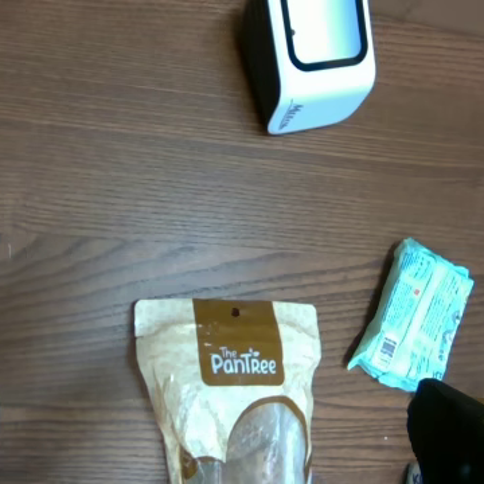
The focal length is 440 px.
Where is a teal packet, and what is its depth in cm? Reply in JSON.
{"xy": [405, 347], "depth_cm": 35.9}
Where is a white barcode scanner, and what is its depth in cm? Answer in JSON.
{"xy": [307, 45], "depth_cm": 33.2}
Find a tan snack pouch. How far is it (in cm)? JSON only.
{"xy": [229, 351], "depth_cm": 31.5}
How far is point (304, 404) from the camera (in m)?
0.340
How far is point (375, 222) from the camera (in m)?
0.402
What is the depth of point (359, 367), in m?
0.372
